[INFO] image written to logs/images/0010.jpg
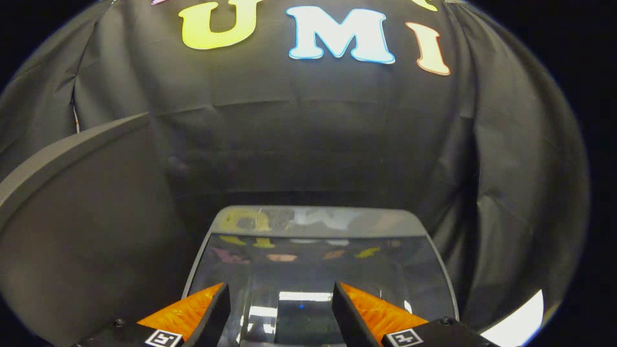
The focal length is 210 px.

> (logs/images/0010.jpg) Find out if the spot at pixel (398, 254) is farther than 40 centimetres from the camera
No
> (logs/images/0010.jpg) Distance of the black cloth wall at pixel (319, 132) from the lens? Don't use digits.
Seventy-one centimetres
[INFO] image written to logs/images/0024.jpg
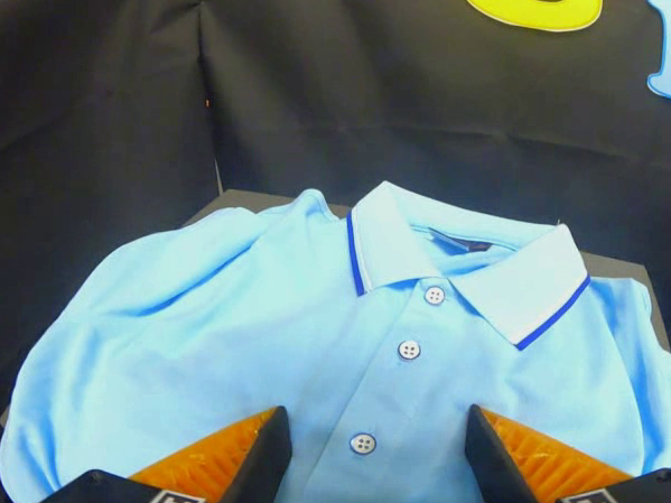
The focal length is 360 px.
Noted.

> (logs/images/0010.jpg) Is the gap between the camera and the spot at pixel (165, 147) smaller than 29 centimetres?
No
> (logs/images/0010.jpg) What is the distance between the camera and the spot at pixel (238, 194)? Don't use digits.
Seventy-six centimetres
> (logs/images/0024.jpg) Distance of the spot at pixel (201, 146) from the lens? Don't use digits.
Sixty-three centimetres
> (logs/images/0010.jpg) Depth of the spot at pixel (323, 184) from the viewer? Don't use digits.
Seventy-eight centimetres
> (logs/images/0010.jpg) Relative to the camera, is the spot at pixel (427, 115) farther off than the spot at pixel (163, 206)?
Yes
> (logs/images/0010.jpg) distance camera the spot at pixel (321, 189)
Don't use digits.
Seventy-nine centimetres
